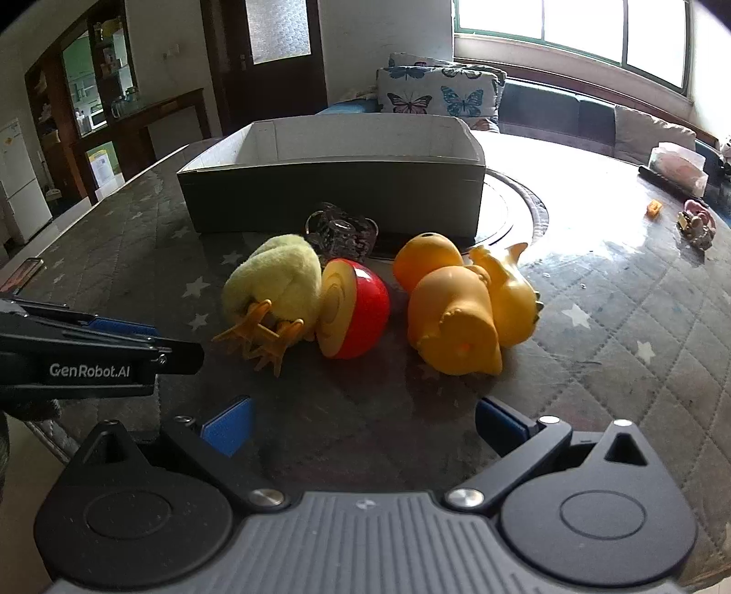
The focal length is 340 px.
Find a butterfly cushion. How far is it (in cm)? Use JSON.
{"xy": [463, 93], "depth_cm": 131.1}
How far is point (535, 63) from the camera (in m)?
1.65
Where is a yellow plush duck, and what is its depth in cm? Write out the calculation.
Location: (270, 298)
Edge pixels: (233, 272), (314, 326)
Size in pixels = sqrt((314 - 233)^2 + (326 - 272)^2) = 97 px
Actual size: about 5.1 cm
Depth = focal length * actual size / size in pixels = 340 * 5.1 / 97 = 17.9 cm
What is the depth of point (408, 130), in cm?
37.9
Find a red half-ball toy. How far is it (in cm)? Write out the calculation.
Location: (354, 316)
Edge pixels: (322, 306), (388, 314)
Size in pixels = sqrt((388 - 322)^2 + (314 - 306)^2) = 66 px
Actual size: about 3.5 cm
Depth = focal length * actual size / size in pixels = 340 * 3.5 / 66 = 18.0 cm
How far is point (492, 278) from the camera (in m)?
0.18
